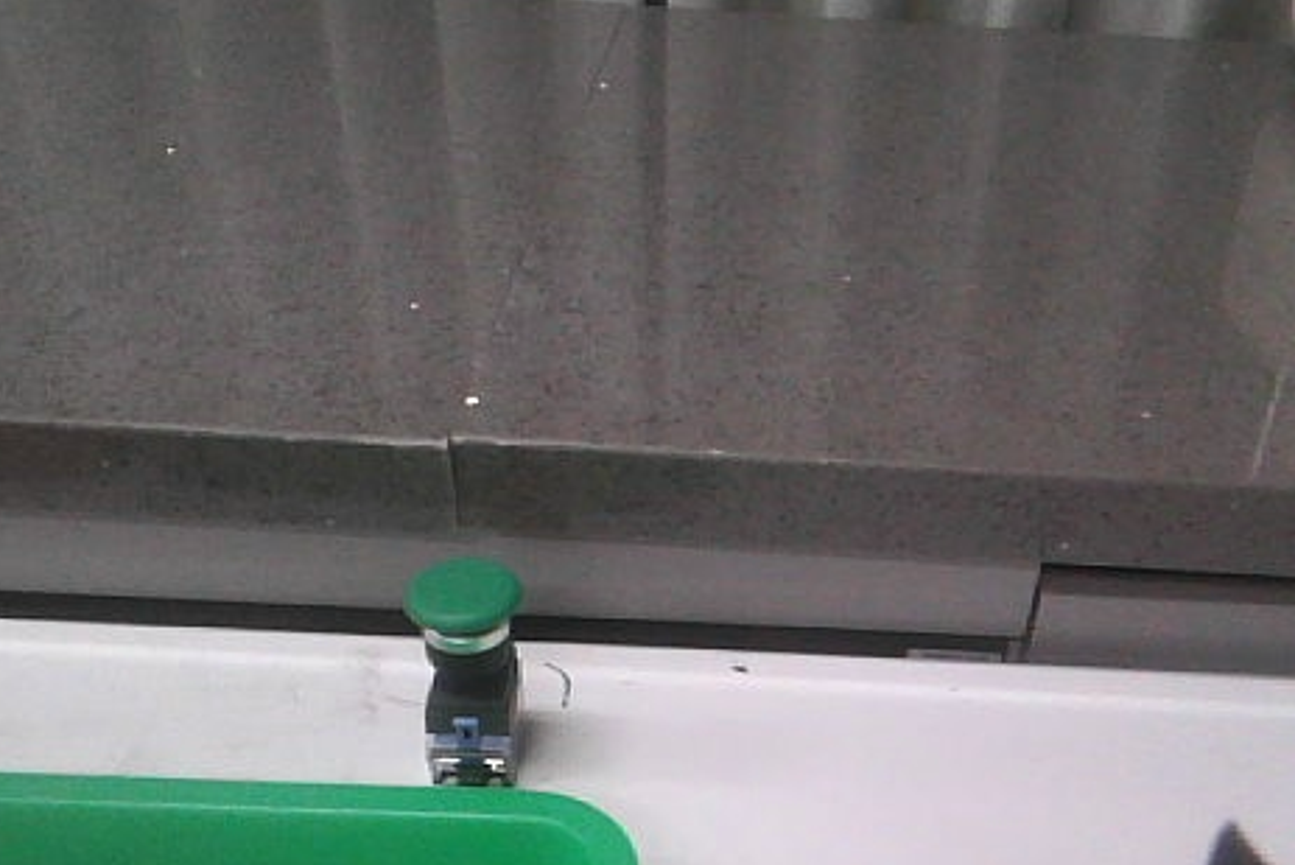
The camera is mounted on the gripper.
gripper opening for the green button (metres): 0.04
